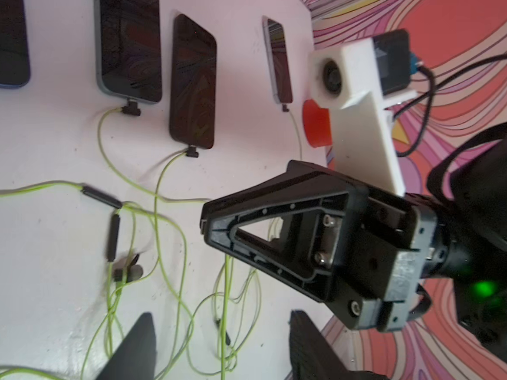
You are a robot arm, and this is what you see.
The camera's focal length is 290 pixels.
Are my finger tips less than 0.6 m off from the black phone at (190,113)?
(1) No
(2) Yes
2

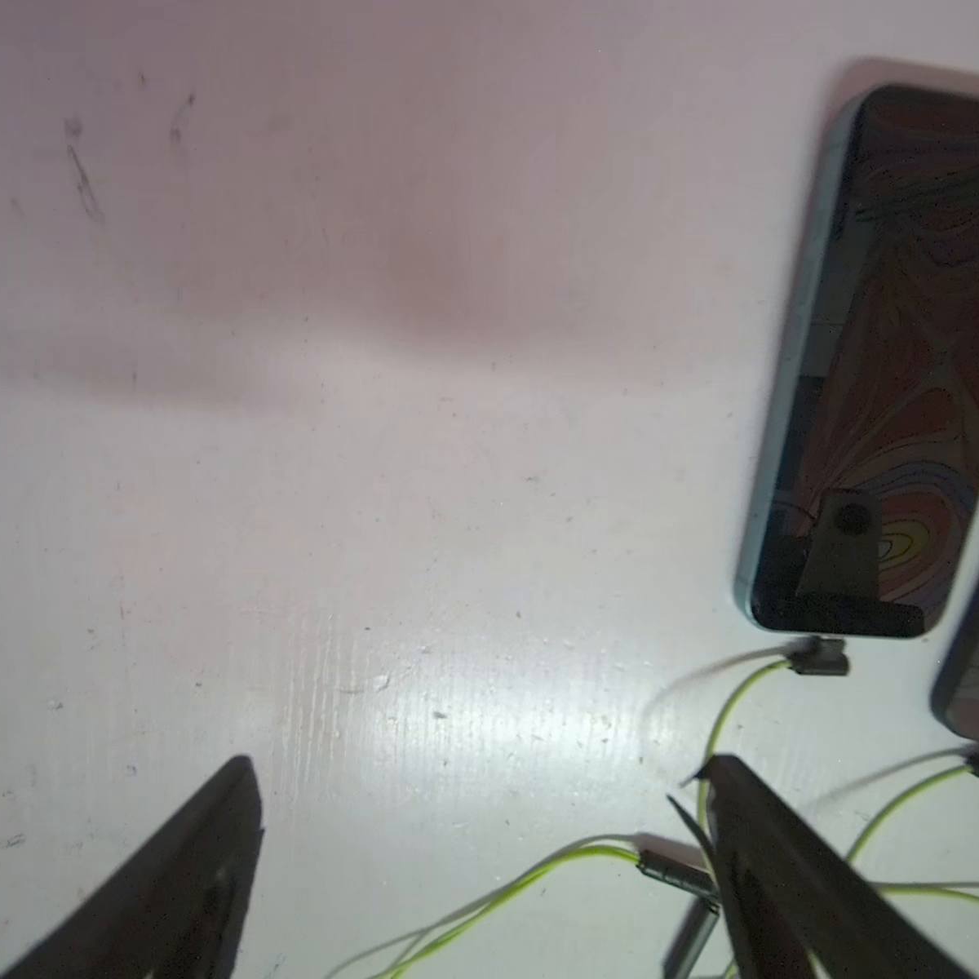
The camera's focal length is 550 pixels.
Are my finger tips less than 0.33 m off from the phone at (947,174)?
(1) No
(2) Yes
2

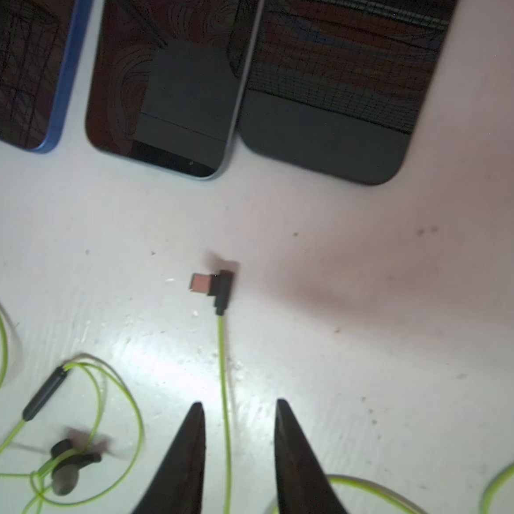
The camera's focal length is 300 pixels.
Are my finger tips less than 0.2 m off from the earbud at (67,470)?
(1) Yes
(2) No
1

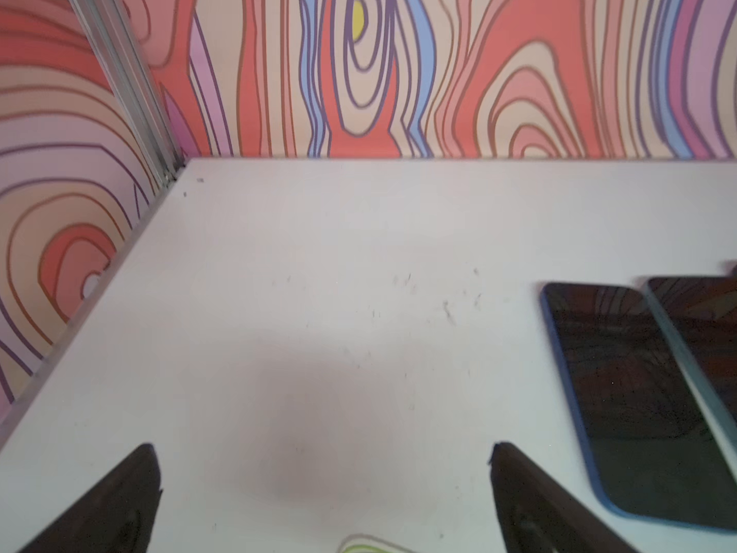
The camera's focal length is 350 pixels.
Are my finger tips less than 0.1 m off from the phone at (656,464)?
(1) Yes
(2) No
2

